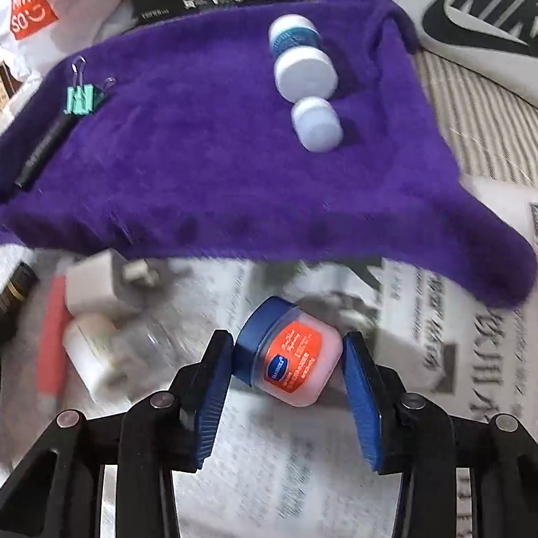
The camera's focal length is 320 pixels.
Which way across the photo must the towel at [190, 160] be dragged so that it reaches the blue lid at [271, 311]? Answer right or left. right
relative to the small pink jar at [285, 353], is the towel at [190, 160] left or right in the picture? left
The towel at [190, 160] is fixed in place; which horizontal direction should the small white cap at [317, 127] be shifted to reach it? left
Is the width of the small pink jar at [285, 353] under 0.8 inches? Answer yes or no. no
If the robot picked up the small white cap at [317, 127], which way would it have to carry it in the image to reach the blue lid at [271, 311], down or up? down
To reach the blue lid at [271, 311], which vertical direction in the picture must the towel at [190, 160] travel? down
